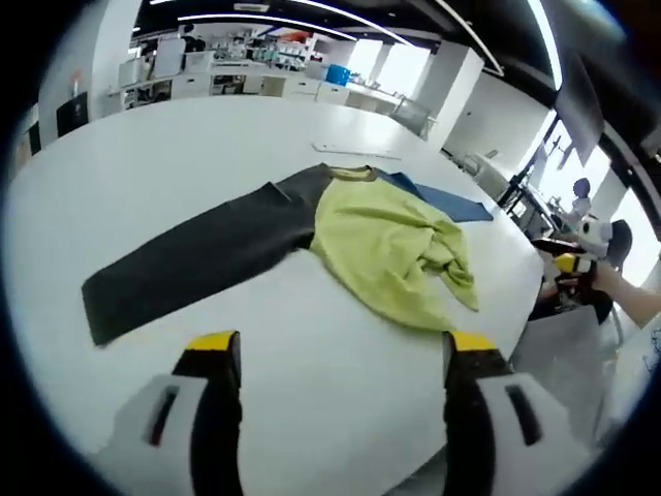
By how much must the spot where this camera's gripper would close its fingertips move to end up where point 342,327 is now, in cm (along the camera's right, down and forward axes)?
(0.5, 3.8, 8.9)

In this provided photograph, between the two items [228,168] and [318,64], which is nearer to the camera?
[228,168]

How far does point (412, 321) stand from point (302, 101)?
3.244 ft

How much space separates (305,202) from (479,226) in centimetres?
47.0

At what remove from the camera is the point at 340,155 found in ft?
1.644

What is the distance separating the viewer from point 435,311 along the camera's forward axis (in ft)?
0.746

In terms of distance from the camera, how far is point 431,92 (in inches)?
136.40

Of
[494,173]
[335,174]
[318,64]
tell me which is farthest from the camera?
[318,64]

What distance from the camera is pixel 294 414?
0.455 feet

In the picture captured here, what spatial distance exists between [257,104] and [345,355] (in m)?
0.841

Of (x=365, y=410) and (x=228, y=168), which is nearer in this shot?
(x=365, y=410)

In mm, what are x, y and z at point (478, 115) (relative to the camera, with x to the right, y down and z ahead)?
(3276, -2978, 3711)

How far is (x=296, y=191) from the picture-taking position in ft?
1.118

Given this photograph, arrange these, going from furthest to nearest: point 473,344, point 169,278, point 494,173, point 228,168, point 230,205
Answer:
point 494,173, point 228,168, point 230,205, point 169,278, point 473,344

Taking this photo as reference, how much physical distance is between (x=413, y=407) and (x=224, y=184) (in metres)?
0.395

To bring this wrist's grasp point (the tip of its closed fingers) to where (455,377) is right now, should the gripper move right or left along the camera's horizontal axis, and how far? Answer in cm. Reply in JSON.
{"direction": "right", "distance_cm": 5.2}

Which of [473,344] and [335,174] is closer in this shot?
[473,344]

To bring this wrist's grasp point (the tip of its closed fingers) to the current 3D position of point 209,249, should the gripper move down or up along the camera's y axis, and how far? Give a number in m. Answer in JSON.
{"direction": "up", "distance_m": 0.041}

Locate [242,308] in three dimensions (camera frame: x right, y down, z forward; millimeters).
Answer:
(-96, 66, 192)

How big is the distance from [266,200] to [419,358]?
11.46 inches

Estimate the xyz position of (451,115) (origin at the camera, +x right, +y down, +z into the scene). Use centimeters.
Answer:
(239.5, -269.9, 363.2)

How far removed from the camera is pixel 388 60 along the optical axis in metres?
4.554

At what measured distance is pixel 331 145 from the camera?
52.9cm

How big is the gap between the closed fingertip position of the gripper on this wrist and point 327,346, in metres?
0.087

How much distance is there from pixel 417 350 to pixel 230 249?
24.5 cm

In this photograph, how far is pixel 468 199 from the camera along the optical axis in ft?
1.999

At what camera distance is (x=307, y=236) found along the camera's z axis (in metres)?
0.271
